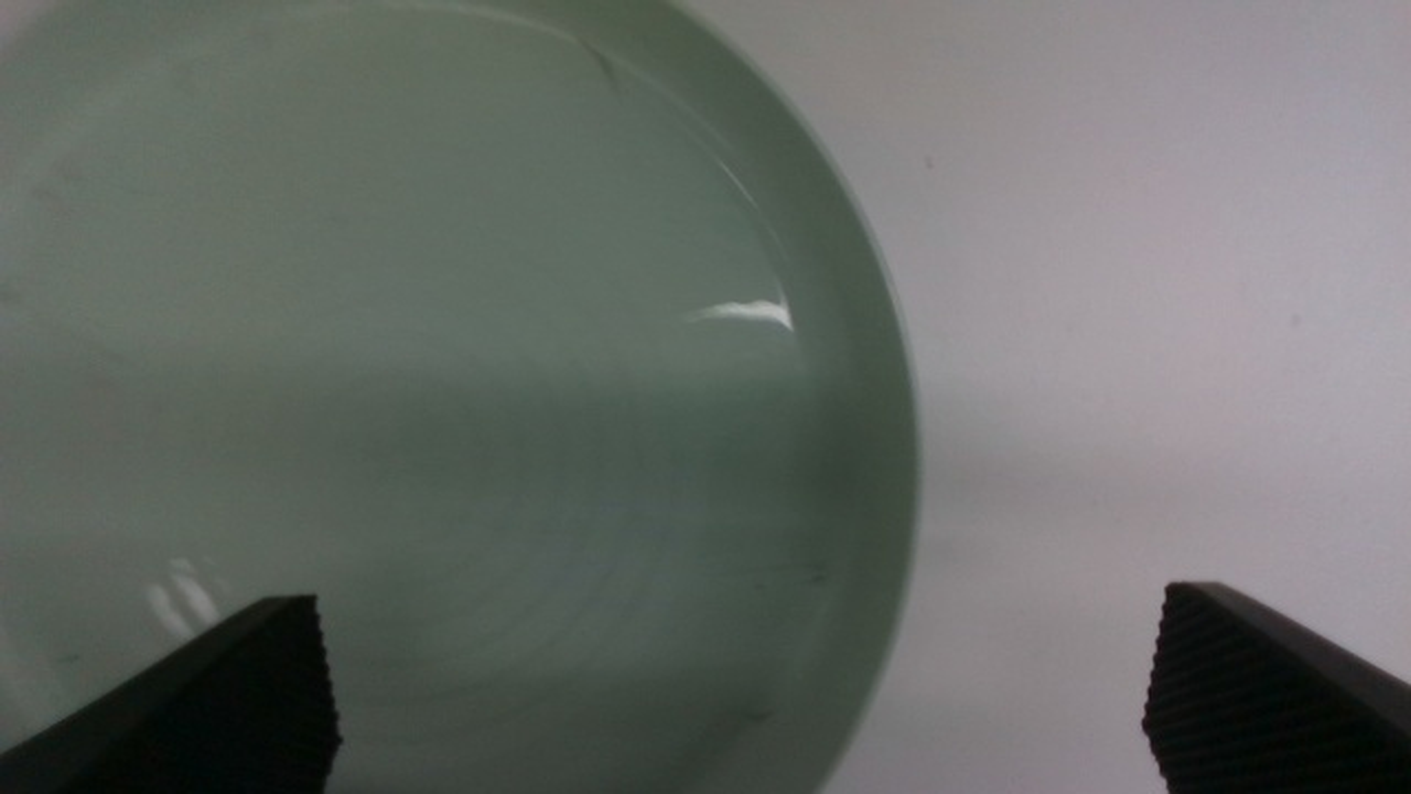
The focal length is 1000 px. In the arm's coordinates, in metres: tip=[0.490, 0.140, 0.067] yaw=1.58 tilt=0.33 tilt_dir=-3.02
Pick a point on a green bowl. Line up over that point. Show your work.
Green bowl: pixel (453, 360)
Going straight down, the gripper lands at: (755, 557)
Error right in the image ≈ -0.059 m
Error up in the image ≈ 0.037 m
Image right, in the arm's axes = (cos(yaw), sin(yaw)) = (cos(1.58), sin(1.58)) = (-0.009, 1.000)
Image up, in the arm's axes = (-sin(yaw), cos(yaw)) = (-1.000, -0.009)
Move = error right * image right + error up * image up = -0.059 * (-0.009, 1.000) + 0.037 * (-1.000, -0.009) = (-0.036, -0.059) m
New position = tip + move = (0.490, 0.140) + (-0.036, -0.059) = (0.454, 0.081) m
Distance to move = sqrt((-0.036)^2 + (-0.059)^2) = 0.069 m
Lined up to begin with (within 0.02 m)? 0.069 >= 0.02, so no
